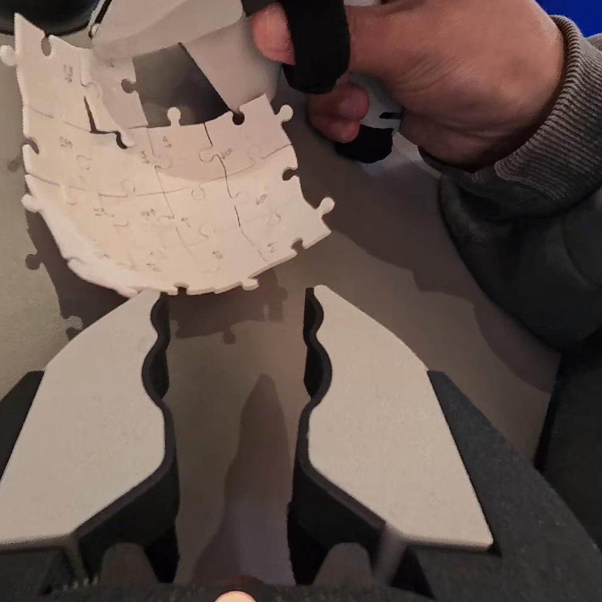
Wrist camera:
Query: Is the point at (x=265, y=289) located more distant from the camera compared to the point at (x=416, y=230)?
Result: No
Query: Looking at this photo, what's the depth of the point at (x=5, y=120)?
Result: Roughly 150 millimeters
Query: Estimate the distance between the camera and the point at (x=180, y=322).
Result: Roughly 163 millimeters
Query: Does the gap between the lens and the point at (x=208, y=509) exceed 60 millimeters?
Result: Yes
Query: How far from the point at (x=190, y=51) is the point at (x=416, y=230)?
Result: Roughly 160 millimeters
Query: distance between the point at (x=208, y=509) and the point at (x=233, y=575)?
Result: Roughly 24 millimeters
Query: Distance of the point at (x=265, y=289) relative to the point at (x=5, y=120)?
Result: Roughly 122 millimeters
Query: Let me know the depth of the point at (x=190, y=51).
Result: Roughly 158 millimeters
